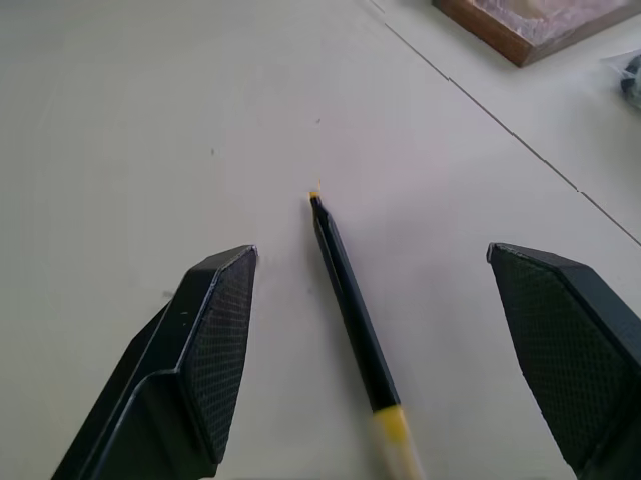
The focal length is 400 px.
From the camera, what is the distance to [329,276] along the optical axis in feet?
0.542

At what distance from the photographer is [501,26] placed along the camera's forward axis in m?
0.282

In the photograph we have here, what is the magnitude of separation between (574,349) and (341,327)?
0.317 feet

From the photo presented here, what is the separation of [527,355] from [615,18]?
0.369 m

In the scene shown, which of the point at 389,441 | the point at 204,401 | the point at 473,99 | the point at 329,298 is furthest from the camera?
the point at 473,99

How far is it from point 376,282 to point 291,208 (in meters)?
0.054

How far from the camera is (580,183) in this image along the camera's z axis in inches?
8.77

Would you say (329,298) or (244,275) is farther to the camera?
(329,298)

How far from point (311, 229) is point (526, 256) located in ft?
0.357

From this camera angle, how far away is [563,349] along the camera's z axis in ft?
0.229

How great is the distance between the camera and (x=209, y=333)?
68mm

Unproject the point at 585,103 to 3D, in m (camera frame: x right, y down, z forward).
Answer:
(0.180, -0.091, 0.262)

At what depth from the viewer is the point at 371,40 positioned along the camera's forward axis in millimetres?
283

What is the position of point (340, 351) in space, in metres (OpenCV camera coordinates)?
(0.009, 0.042, 0.150)

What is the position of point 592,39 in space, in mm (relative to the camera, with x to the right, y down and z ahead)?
(214, -155, 302)

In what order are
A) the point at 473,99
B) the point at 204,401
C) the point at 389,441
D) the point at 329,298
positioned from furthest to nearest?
1. the point at 473,99
2. the point at 329,298
3. the point at 389,441
4. the point at 204,401

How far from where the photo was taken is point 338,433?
0.429 feet

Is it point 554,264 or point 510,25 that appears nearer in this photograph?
point 554,264

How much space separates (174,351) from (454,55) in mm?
291

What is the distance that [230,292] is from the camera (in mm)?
80

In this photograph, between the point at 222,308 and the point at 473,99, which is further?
the point at 473,99

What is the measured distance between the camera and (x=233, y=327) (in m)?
0.080

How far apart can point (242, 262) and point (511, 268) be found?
62 mm
